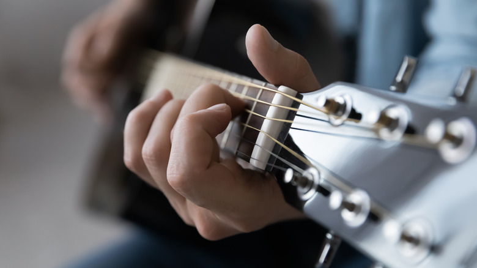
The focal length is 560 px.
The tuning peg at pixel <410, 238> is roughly sixteen millimetres across.
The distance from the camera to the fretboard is three hundred fifty millimetres.
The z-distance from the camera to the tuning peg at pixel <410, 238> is two hundred thirty-one millimetres.
